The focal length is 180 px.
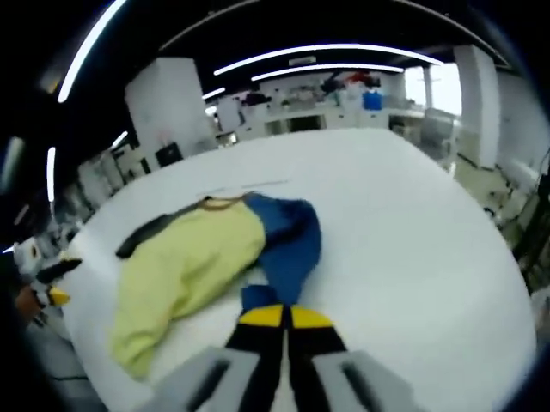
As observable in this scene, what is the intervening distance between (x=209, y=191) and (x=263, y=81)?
6628 millimetres

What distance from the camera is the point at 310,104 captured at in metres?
3.528

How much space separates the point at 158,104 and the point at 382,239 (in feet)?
10.764

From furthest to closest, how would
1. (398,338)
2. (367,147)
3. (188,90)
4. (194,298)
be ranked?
(188,90) > (367,147) > (194,298) > (398,338)

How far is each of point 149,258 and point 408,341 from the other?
1.387 ft

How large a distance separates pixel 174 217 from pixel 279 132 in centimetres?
265.9

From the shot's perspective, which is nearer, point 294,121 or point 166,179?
point 166,179

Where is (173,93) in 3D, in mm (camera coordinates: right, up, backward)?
(-1730, 2059, -1905)

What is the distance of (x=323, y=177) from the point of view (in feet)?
1.316

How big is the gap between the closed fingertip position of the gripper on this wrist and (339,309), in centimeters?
6.8

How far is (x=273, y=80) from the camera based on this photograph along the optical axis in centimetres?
489.0

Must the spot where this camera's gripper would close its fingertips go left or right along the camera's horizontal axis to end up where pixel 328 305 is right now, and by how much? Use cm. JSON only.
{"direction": "right", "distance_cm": 3.7}

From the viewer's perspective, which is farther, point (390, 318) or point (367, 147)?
point (367, 147)

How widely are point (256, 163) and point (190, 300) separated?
19.35 inches

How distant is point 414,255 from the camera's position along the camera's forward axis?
0.186 m

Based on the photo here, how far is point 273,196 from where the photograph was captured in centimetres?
37.3

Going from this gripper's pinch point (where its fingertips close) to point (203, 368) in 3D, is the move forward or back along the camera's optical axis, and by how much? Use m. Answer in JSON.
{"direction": "back", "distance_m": 0.083}

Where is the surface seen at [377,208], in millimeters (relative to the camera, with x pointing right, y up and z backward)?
(161, 25, -275)

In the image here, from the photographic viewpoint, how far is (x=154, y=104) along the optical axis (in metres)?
1.867

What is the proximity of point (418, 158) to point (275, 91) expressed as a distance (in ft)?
21.343

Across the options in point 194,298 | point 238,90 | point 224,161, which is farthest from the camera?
point 238,90

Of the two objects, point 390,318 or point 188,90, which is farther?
point 188,90

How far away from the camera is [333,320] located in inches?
6.12

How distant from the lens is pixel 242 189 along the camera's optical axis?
0.437 metres

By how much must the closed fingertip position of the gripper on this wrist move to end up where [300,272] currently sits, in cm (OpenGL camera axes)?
(0.7, 0.4, -5.1)

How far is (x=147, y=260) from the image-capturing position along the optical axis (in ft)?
0.911

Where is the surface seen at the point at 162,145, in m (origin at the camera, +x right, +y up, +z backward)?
(-1.944, 1.259, -2.267)
